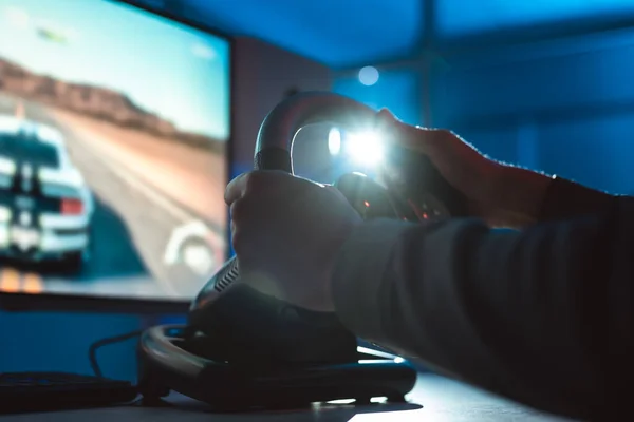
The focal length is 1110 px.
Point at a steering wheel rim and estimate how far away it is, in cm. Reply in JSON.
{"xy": [302, 117], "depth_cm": 91.6}
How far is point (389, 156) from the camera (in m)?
0.952
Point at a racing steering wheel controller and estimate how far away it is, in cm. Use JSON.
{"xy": [278, 330], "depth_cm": 105.0}
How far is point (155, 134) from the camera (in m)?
1.337
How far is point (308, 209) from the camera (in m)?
0.821
